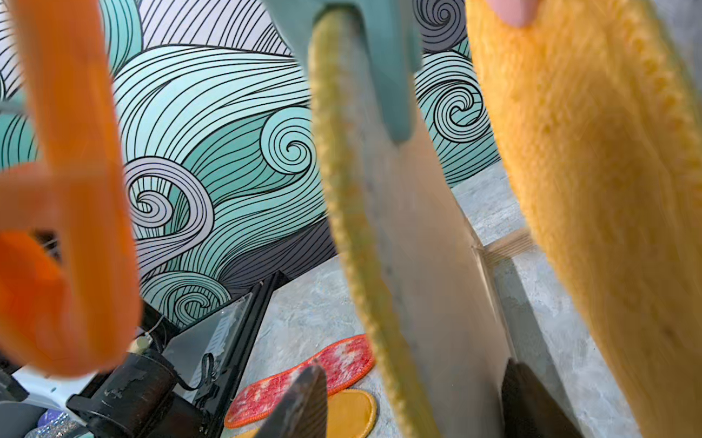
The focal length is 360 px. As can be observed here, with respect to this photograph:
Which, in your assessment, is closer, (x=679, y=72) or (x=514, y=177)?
(x=679, y=72)

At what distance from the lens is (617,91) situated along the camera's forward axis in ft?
0.212

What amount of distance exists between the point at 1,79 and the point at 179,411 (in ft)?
1.952

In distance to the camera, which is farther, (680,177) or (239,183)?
(239,183)

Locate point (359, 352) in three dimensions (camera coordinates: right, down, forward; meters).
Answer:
(0.015, 0.157, 0.473)

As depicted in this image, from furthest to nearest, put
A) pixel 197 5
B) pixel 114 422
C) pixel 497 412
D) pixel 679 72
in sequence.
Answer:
pixel 197 5 > pixel 114 422 > pixel 497 412 > pixel 679 72

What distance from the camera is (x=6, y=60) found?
0.682 metres

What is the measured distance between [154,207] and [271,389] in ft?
1.382

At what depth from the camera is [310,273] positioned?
0.731 metres

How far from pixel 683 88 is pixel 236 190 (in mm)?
724

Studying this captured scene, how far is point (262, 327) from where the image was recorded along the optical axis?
706 millimetres

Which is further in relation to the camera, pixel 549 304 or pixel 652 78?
pixel 549 304

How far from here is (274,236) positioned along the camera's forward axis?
0.768m

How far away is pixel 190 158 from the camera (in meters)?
0.704

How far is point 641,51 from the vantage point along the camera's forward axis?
57 mm

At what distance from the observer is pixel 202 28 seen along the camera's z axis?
59.5 centimetres

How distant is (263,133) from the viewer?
666mm

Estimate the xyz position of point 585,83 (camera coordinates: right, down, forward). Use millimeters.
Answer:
(50, -27, 70)

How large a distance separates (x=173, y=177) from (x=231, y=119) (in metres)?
0.164

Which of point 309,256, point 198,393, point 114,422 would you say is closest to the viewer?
point 114,422

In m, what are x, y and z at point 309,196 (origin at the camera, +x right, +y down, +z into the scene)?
(-0.073, -0.041, 0.717)

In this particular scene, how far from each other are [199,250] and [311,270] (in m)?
0.243

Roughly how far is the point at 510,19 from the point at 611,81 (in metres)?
0.026
